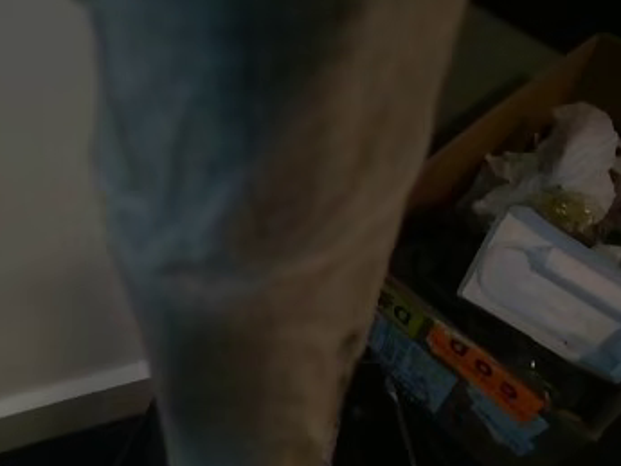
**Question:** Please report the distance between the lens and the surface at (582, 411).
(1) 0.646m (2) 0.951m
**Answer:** 1

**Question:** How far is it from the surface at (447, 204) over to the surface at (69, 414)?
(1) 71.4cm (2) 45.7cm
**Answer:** 2

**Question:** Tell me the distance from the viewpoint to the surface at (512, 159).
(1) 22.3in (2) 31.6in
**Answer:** 2

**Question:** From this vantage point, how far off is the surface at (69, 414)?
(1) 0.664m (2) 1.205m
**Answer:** 1

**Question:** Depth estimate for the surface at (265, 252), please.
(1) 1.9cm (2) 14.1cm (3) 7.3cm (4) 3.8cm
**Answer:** 3

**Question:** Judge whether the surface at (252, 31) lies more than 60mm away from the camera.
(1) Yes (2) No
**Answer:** 1

